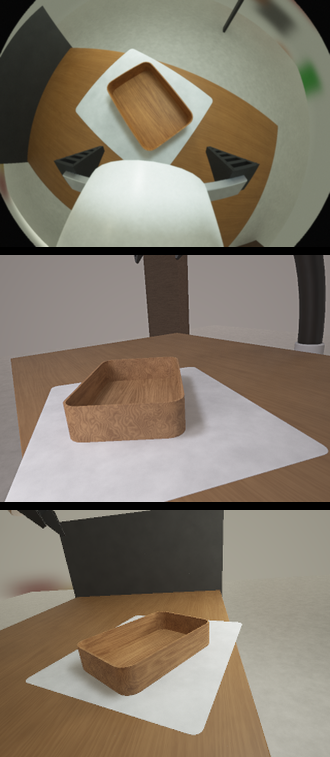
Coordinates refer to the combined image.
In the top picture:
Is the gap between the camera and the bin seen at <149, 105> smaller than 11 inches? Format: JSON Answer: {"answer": false}
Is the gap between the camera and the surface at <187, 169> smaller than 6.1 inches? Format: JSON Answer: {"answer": false}
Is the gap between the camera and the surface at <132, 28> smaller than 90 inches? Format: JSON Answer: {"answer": true}
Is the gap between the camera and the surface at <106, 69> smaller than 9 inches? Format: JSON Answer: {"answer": false}
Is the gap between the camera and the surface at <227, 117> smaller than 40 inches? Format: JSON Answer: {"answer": true}
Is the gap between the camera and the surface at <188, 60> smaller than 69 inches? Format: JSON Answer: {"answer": true}
